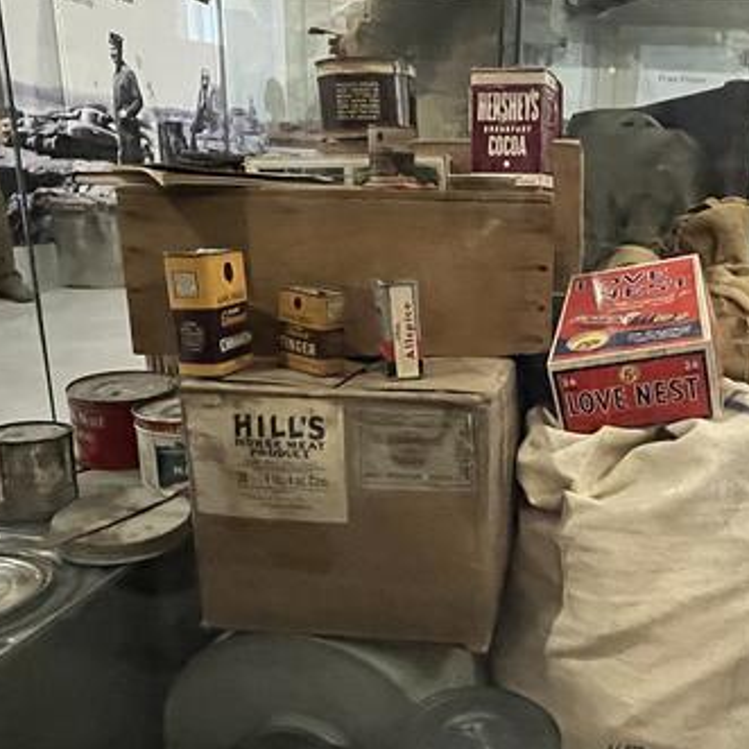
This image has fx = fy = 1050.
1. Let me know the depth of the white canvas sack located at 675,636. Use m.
1.026 metres.
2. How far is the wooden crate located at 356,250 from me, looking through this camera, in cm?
110.9 centimetres.
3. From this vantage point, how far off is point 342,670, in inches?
43.1 inches.
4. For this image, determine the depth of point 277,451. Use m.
1.010 metres.
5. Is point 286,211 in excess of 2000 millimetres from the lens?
No.
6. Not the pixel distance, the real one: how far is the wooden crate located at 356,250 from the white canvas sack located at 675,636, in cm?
52.0 centimetres.
